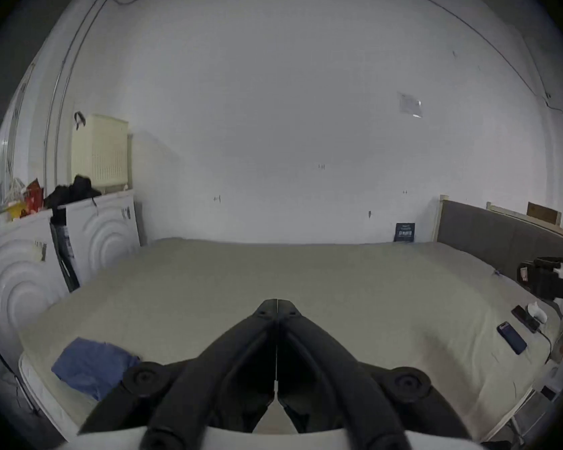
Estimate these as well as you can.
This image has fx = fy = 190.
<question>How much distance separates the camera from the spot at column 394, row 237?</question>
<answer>It's 119.8 cm away.</answer>
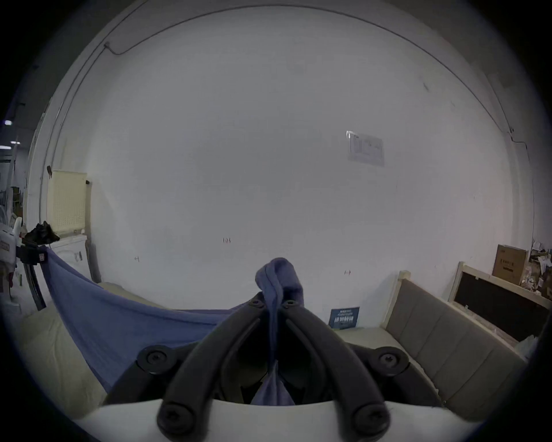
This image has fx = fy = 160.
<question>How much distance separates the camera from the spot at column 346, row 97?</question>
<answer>It's 68.6 cm away.</answer>
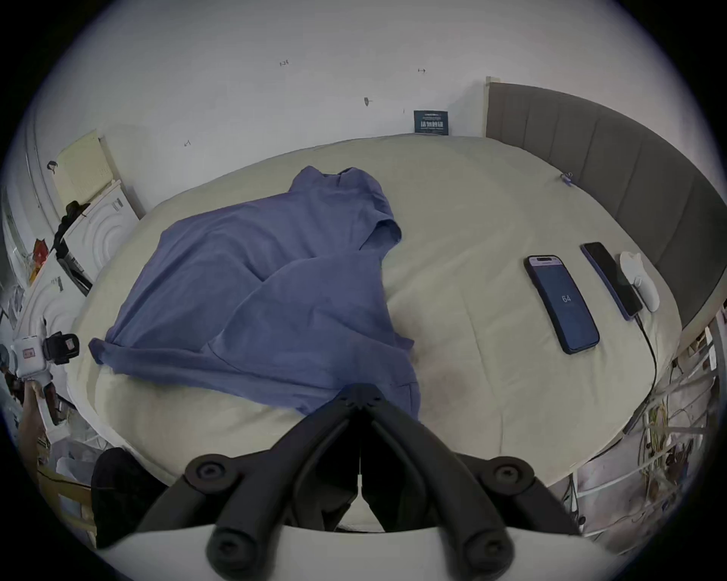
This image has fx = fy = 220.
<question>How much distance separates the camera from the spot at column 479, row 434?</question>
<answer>It's 14.2 cm away.</answer>
